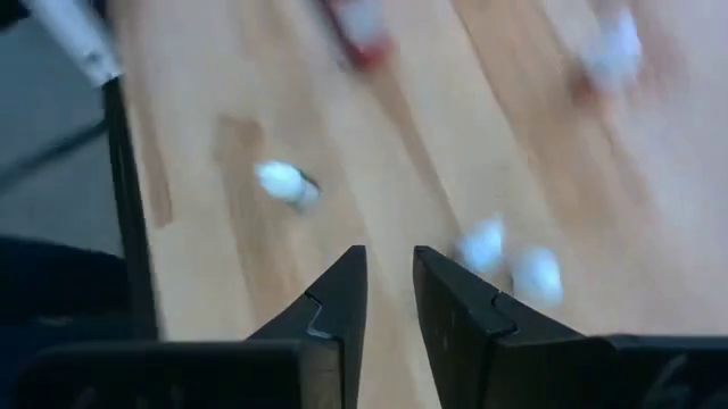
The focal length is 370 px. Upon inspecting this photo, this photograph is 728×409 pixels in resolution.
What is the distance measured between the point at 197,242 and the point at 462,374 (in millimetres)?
197

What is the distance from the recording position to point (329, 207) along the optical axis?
0.689 feet

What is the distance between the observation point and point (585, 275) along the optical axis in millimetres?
172

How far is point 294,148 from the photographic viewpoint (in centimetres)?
22.4

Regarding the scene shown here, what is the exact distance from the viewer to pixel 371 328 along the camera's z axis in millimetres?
190

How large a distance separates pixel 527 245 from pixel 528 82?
0.285ft

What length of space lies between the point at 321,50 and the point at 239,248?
133 millimetres

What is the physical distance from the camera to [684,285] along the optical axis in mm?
161

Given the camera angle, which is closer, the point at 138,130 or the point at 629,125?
the point at 629,125

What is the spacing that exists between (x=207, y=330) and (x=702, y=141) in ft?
0.892

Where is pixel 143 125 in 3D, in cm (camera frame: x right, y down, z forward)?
(-15.3, -5.5, 25.8)

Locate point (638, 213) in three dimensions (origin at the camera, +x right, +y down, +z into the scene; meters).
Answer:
(0.129, 0.004, 0.171)

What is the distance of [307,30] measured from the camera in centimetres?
23.9

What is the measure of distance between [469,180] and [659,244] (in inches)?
3.51

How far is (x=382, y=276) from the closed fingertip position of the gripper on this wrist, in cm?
8.7

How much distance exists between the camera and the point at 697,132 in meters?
0.171

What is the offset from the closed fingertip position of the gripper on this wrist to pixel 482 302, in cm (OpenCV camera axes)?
(1.3, 0.1, -3.8)

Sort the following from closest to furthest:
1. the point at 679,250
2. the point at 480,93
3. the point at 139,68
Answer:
1. the point at 679,250
2. the point at 480,93
3. the point at 139,68

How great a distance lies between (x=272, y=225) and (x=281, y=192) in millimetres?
36

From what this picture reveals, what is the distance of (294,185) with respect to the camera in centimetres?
19.1

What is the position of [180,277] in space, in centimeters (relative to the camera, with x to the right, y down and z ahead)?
(-11.1, 4.5, 22.6)

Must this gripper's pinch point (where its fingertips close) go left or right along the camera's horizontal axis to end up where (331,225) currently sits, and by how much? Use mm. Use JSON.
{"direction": "left", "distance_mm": 27}

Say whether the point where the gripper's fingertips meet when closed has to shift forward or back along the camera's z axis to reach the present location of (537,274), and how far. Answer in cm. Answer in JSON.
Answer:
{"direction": "forward", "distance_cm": 6.8}

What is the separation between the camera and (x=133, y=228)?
24.2 centimetres

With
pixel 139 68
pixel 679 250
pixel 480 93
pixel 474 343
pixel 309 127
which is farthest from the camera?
pixel 139 68

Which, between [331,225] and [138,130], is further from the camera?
[138,130]

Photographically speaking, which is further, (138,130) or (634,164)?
(138,130)
